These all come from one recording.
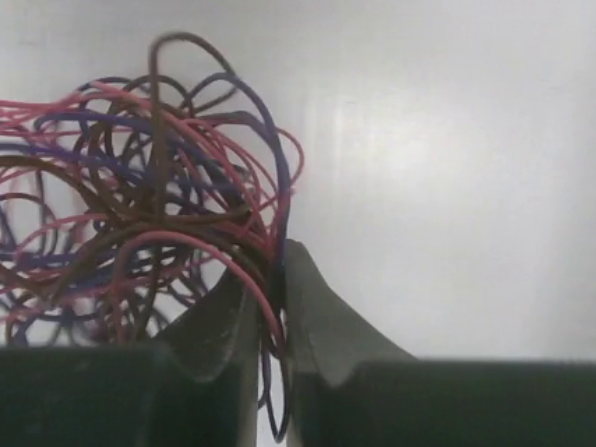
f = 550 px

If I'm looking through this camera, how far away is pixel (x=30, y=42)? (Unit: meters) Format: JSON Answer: {"estimate_m": 0.228}
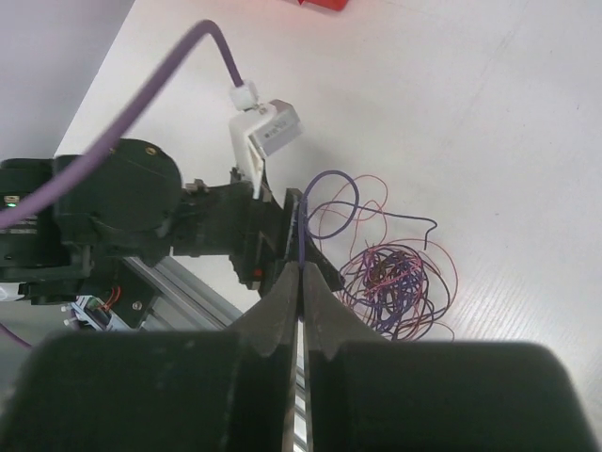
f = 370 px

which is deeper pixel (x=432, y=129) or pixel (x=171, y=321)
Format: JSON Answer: {"estimate": "pixel (x=171, y=321)"}
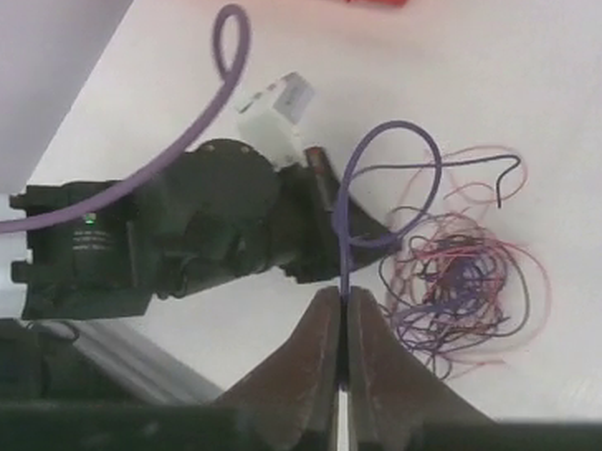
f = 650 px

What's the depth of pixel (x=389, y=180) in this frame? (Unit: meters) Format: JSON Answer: {"estimate_m": 0.602}
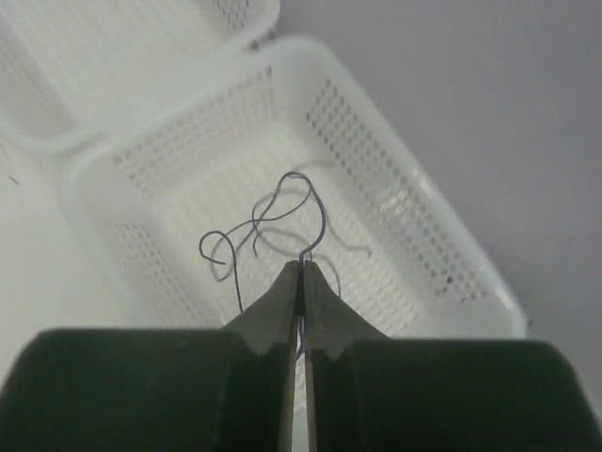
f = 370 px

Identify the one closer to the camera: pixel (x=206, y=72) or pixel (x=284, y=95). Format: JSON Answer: {"estimate": "pixel (x=206, y=72)"}
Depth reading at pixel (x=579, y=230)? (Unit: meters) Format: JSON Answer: {"estimate_m": 0.291}
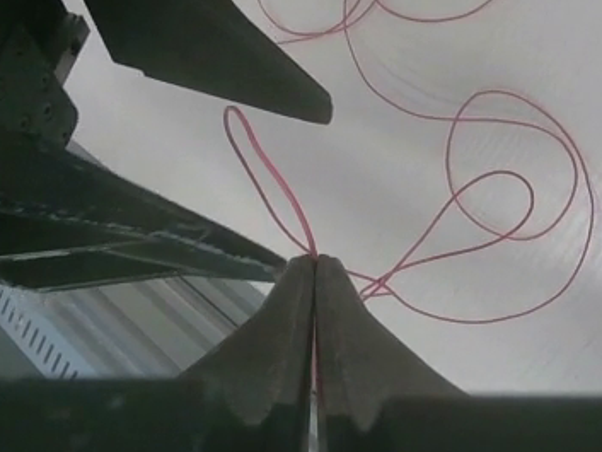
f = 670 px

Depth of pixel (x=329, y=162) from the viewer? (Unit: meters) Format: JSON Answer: {"estimate_m": 0.407}
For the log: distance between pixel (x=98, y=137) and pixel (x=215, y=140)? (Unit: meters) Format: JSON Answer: {"estimate_m": 0.116}
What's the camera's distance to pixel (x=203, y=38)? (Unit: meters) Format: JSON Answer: {"estimate_m": 0.194}
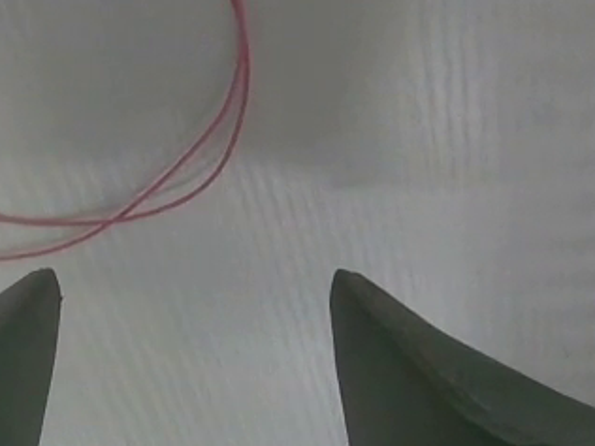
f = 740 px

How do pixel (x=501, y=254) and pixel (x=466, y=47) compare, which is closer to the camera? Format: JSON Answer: {"estimate": "pixel (x=466, y=47)"}
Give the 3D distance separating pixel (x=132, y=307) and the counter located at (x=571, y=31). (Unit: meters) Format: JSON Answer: {"estimate_m": 0.123}
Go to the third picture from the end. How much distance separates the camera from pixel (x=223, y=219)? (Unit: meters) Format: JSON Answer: {"estimate_m": 0.393}
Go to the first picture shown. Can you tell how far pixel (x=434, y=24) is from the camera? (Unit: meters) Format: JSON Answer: {"estimate_m": 0.248}
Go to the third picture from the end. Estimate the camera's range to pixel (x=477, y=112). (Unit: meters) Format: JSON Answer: {"estimate_m": 0.301}
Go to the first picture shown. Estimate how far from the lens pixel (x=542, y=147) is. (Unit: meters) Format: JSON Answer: {"estimate_m": 0.263}
